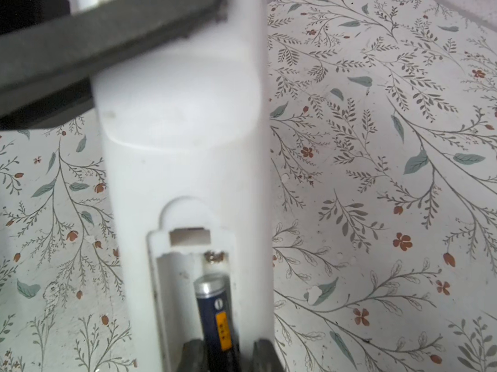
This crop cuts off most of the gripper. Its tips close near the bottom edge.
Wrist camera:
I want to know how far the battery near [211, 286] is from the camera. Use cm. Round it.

Roughly 9 cm

